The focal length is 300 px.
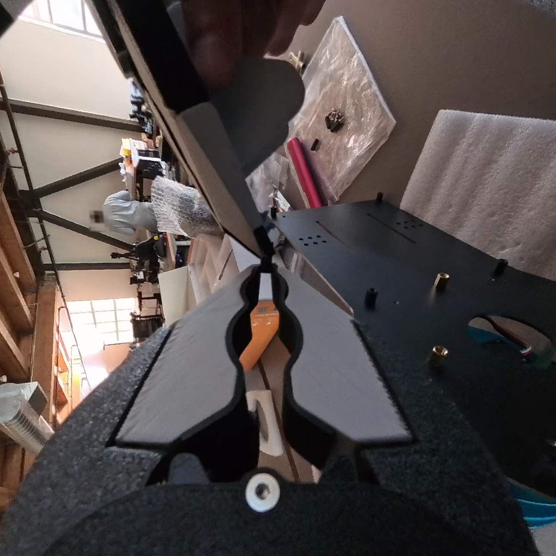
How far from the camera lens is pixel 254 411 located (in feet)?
2.130

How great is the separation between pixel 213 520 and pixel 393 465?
0.035 metres

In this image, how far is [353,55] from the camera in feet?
1.200

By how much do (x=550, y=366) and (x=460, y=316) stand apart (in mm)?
43

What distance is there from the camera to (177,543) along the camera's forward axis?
4.3cm

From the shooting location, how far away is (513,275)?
0.695 feet

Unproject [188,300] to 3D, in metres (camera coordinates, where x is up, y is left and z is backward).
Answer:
(-0.076, 0.277, -0.920)

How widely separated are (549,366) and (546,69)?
0.198m

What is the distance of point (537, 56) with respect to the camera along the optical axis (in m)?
0.220

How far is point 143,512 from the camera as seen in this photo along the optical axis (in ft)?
0.149

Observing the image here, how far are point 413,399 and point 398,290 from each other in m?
0.130

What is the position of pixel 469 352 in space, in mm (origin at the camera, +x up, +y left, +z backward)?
(-37, -92, -149)

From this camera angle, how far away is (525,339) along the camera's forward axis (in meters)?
0.160

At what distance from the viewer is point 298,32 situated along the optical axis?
18.28 inches

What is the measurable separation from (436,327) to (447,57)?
244mm

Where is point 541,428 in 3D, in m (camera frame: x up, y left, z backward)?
(-0.059, -0.101, -0.117)

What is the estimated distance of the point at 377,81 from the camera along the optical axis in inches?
13.35
